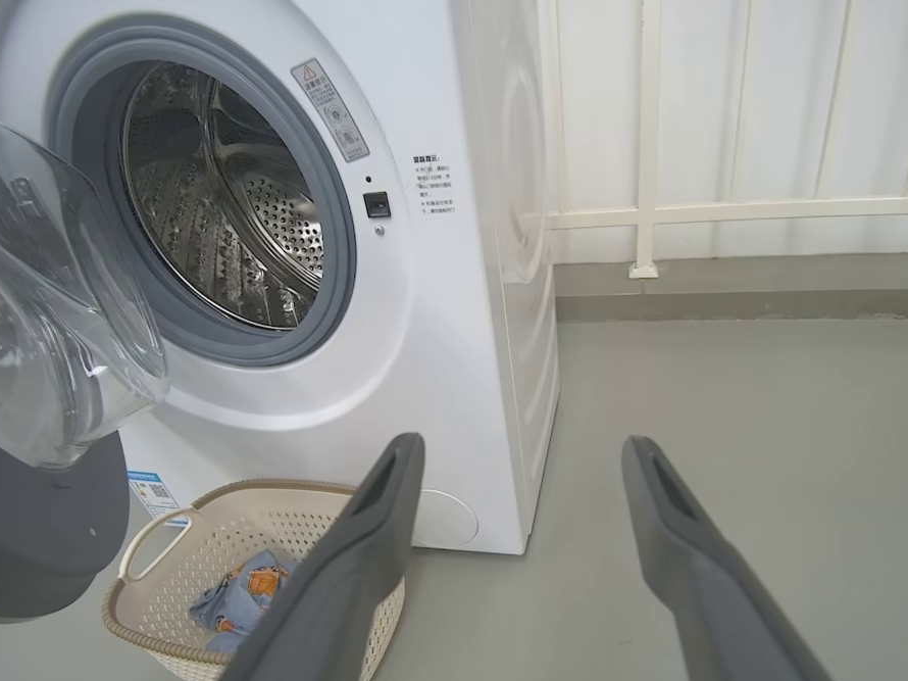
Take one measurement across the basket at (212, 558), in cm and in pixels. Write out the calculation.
Actual size ≈ 21.2 cm
Endpoints: (145, 649), (270, 480)
Apparent size = √((270 - 145)² + (649 - 480)²) = 210 px
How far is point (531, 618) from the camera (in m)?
0.564
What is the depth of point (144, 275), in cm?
54.6
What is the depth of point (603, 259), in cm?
125.4
